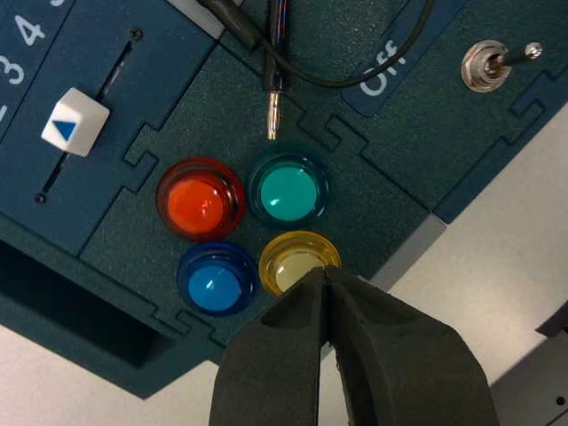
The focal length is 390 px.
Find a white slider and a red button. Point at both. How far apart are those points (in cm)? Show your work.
White slider: pixel (75, 121), depth ≈ 12.2 cm
Red button: pixel (200, 200), depth ≈ 13.8 cm
Difference in the image plane ≈ 4.3 cm
Depth difference = 13.8 - 12.2 = 1.6 cm
Total distance = √(difference in the image plane² + depth difference²) = √(4.3² + 1.6²) = 4.6 cm
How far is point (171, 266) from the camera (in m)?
0.156
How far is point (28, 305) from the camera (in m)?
0.160
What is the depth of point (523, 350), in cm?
28.5
